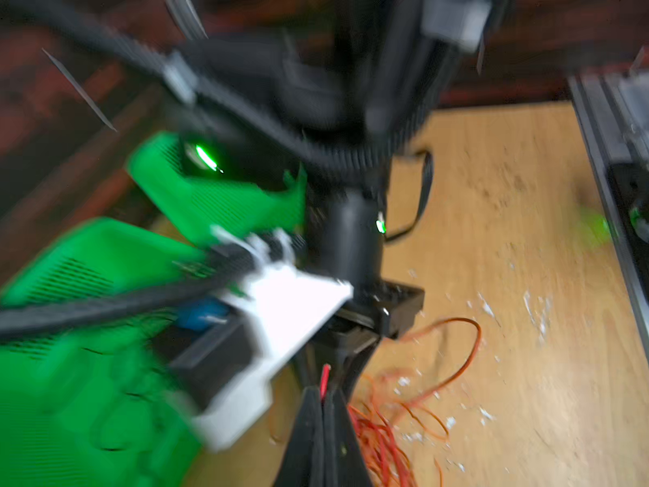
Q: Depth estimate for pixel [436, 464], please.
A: Roughly 0.235 metres from the viewpoint.
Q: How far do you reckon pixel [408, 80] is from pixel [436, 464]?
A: The distance is about 0.277 metres.
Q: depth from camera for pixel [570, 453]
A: That's 0.220 metres.
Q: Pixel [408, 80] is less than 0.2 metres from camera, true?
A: Yes
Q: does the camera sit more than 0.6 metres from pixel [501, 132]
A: No
